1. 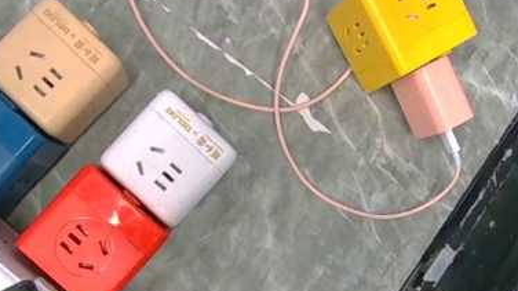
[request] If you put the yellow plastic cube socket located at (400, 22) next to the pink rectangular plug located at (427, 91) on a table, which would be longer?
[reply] the yellow plastic cube socket
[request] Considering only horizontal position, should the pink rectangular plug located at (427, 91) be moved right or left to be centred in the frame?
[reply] left
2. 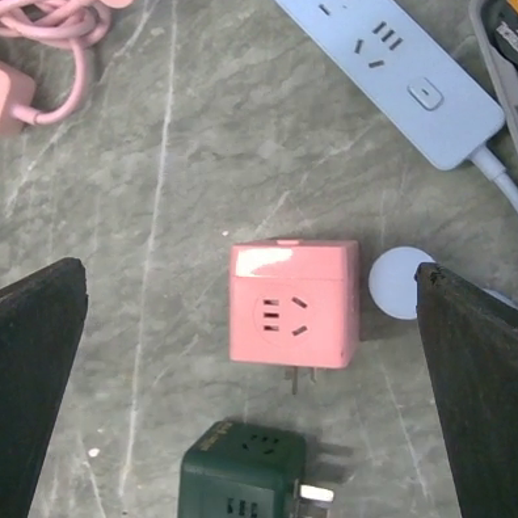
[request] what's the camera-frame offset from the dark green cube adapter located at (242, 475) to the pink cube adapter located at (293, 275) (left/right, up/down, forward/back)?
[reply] right by 2.5 centimetres, up by 10.1 centimetres and back by 0.8 centimetres
